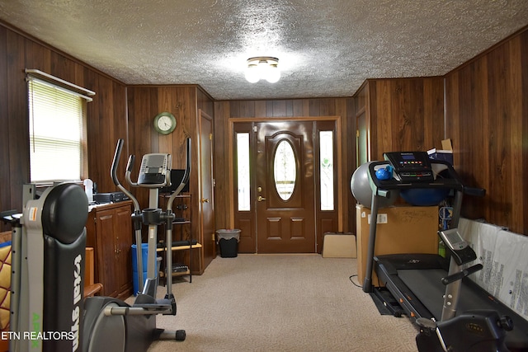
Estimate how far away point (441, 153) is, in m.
4.035
